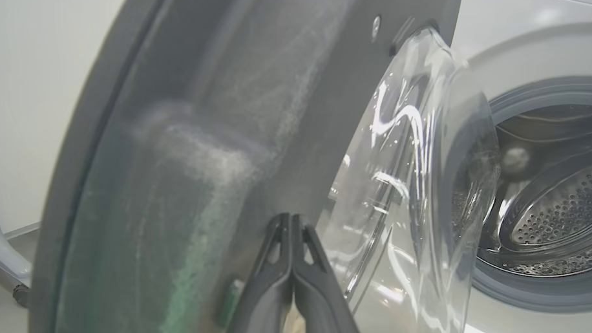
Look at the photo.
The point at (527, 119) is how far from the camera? About 15.4 in
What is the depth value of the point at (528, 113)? About 15.3 in
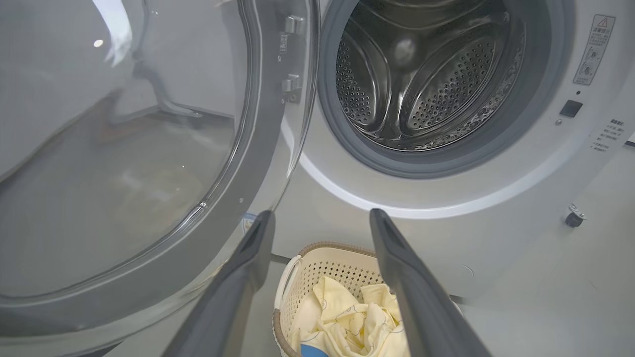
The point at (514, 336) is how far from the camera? About 19.4 in
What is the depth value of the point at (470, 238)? About 16.9 in
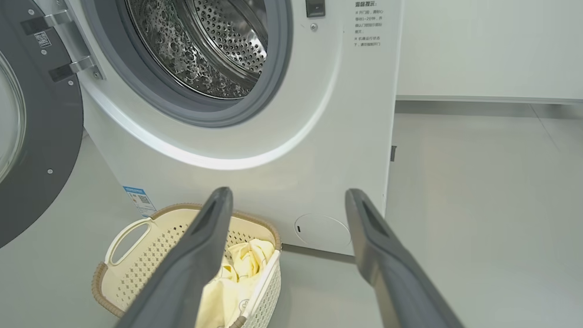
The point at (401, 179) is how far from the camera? About 29.1 in
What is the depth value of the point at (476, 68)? About 33.2 in
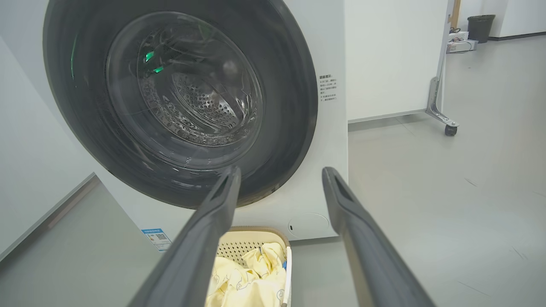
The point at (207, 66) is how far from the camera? About 14.8 in
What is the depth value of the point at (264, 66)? About 12.3 in
